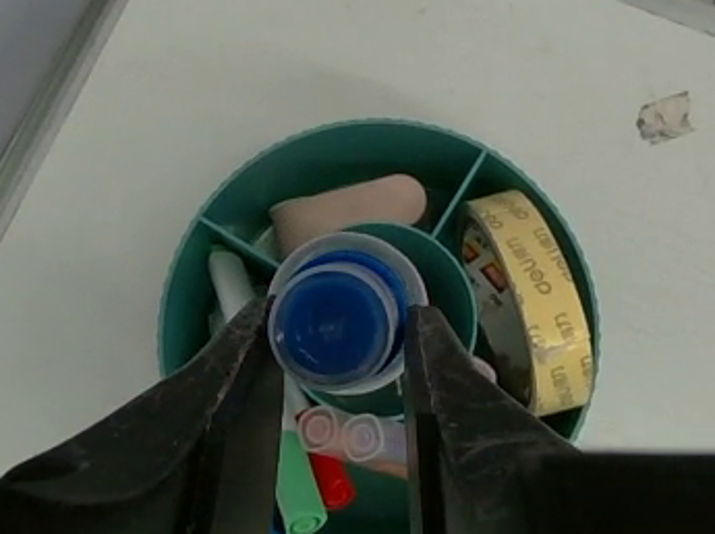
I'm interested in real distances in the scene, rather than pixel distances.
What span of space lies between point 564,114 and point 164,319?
0.711ft

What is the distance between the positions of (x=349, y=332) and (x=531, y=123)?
0.925 feet

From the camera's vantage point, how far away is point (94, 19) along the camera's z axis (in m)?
0.436

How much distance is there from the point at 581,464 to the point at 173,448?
58mm

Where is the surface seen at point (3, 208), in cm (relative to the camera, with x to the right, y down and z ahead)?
(-17.7, -3.0, 40.9)

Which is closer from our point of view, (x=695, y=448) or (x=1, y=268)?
(x=695, y=448)

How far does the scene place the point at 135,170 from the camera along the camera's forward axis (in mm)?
388

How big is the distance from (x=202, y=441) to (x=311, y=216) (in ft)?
0.743

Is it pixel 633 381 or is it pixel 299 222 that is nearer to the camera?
pixel 299 222

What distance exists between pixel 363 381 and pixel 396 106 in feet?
0.908

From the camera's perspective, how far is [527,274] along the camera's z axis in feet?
0.805

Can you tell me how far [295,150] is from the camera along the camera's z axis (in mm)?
292

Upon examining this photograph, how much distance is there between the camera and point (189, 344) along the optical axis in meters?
0.293

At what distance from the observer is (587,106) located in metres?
0.386

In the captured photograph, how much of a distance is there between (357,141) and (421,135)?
2.4 centimetres

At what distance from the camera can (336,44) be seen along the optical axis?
396mm

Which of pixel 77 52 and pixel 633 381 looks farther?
pixel 77 52

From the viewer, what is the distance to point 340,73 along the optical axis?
393 millimetres

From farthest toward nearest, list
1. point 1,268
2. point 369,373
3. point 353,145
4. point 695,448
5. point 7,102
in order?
point 7,102 > point 1,268 > point 695,448 > point 353,145 > point 369,373

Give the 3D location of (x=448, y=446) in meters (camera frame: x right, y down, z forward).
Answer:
(0.009, 0.018, 0.084)

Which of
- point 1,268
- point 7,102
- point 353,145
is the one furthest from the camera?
point 7,102

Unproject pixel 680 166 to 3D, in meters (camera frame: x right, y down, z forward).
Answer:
(0.153, -0.048, 0.380)

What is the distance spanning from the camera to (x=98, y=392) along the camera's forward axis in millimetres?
369
